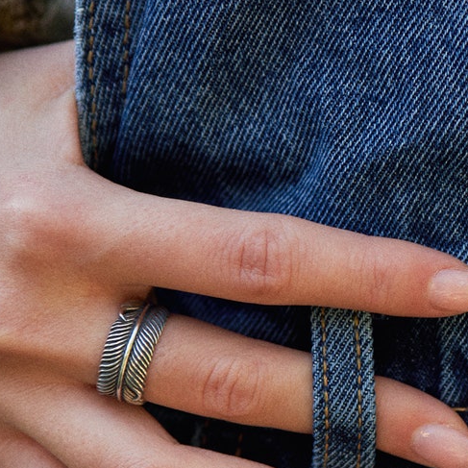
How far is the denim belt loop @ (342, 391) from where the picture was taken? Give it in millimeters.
Its depth is about 274 millimeters.

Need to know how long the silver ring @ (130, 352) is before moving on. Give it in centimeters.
About 2.1 centimeters.

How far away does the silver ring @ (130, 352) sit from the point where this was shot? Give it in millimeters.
284 millimeters, roughly.

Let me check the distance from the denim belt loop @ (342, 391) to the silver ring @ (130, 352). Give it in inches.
Estimated: 1.8 inches.

